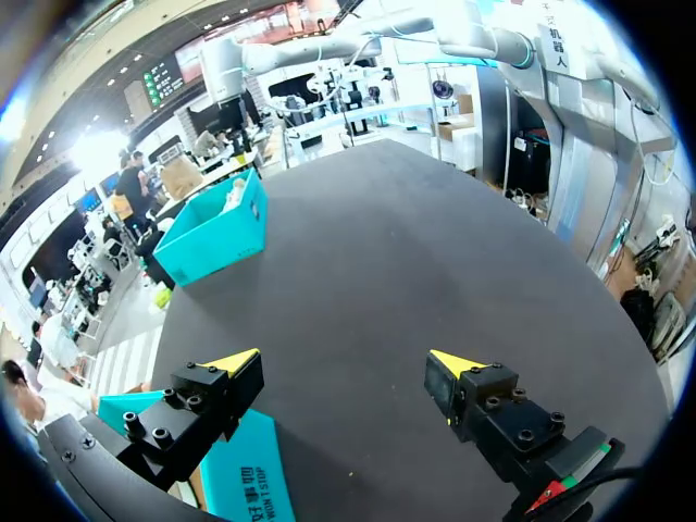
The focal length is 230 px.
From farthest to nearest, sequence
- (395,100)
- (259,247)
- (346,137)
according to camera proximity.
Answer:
(395,100) → (346,137) → (259,247)

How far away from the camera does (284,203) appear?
744mm

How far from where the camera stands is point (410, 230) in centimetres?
48.2

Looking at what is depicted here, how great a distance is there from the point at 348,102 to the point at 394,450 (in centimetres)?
348.6

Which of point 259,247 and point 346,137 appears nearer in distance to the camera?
point 259,247

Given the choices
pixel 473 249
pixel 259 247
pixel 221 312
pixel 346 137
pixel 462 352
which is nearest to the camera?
pixel 462 352

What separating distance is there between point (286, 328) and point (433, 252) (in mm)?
302

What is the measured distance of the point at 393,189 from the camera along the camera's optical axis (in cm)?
63.0

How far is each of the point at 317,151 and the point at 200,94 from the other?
4059mm

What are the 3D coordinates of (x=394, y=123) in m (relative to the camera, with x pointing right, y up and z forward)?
(1.103, 3.253, 4.423)

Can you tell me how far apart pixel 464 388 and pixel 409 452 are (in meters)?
0.22

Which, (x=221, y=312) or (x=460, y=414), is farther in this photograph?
(x=221, y=312)

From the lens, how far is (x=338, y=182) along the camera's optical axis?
2.499 feet

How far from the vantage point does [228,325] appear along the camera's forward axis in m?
0.41

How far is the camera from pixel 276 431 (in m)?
0.25

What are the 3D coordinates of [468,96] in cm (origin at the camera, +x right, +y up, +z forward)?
(151.2, 210.3, 195.1)

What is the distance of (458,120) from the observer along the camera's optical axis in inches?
67.67

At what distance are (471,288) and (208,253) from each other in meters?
0.59

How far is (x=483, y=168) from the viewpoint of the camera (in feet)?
5.74

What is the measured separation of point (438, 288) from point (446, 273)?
0.121ft

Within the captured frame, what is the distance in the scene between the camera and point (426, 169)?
0.69 m

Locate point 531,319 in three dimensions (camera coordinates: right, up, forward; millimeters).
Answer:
(288, -81, 264)

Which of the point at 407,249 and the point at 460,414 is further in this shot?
the point at 407,249
